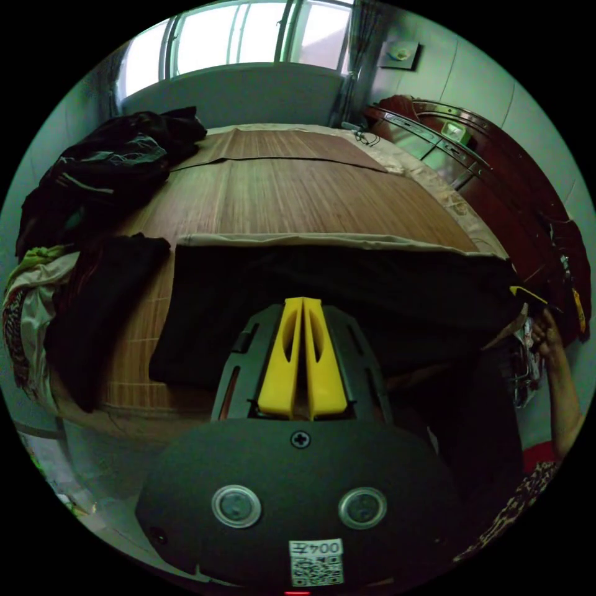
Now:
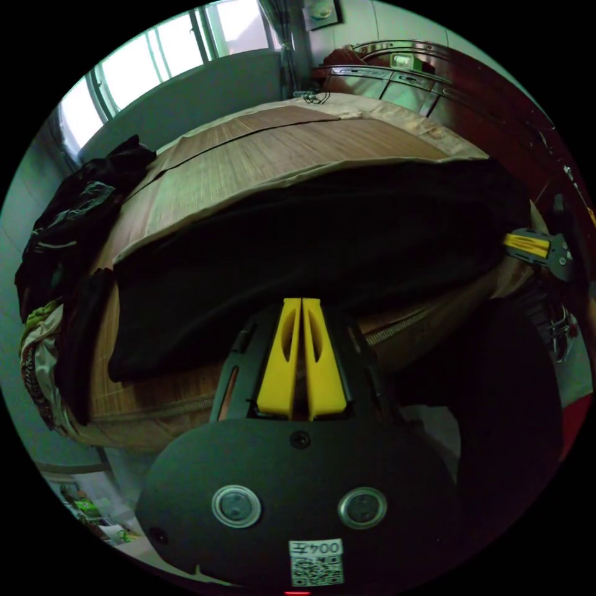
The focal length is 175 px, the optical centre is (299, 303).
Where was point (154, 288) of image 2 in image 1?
[250, 287]
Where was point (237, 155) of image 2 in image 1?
[307, 179]
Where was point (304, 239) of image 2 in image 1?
[385, 289]
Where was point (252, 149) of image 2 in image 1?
[321, 179]
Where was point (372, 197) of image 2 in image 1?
[421, 268]
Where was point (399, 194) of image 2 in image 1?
[435, 269]
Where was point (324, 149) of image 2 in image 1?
[381, 205]
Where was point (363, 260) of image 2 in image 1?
[415, 312]
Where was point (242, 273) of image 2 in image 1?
[346, 301]
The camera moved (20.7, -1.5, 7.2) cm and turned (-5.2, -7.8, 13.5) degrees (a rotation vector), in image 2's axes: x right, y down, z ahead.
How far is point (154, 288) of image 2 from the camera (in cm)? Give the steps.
Match in image 1: (250, 287)
Lens distortion: too large to triangulate
Depth ≈ 25.3 cm
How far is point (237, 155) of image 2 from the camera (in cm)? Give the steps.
Match in image 1: (307, 179)
Lens distortion: too large to triangulate
Depth ≈ 46.3 cm
